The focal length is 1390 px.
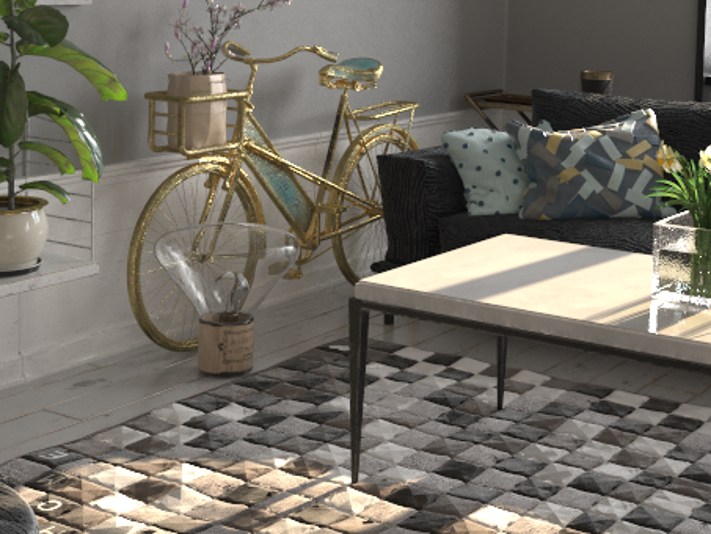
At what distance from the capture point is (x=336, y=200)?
501cm

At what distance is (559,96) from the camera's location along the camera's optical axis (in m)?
4.99

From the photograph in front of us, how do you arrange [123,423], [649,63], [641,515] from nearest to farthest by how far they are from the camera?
[641,515]
[123,423]
[649,63]

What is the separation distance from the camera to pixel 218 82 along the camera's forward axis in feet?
14.0

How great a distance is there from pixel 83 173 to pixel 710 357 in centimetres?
181

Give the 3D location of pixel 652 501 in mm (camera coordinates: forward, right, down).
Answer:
(3304, 690, 539)

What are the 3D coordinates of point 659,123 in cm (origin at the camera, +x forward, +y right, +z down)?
(474, 105, -49)

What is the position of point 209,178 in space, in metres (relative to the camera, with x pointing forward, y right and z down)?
(4.51, -0.47, -0.29)

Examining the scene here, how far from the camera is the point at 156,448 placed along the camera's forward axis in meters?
3.63

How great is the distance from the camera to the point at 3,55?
3951 millimetres

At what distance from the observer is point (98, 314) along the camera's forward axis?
443cm

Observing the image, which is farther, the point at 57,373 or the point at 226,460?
the point at 57,373

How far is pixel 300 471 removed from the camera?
3.48 metres

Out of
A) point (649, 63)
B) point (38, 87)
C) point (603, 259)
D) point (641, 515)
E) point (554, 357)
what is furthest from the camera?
point (649, 63)

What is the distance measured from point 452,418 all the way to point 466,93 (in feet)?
7.80

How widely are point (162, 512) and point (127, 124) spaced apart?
1.55 m

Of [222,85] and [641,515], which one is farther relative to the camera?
[222,85]

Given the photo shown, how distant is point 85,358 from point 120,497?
1.12 meters

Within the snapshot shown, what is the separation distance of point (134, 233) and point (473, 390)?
111 cm

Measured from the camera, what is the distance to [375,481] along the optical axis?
3406mm

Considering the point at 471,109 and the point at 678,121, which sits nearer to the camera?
the point at 678,121

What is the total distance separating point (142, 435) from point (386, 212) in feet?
4.56

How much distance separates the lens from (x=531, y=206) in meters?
4.61
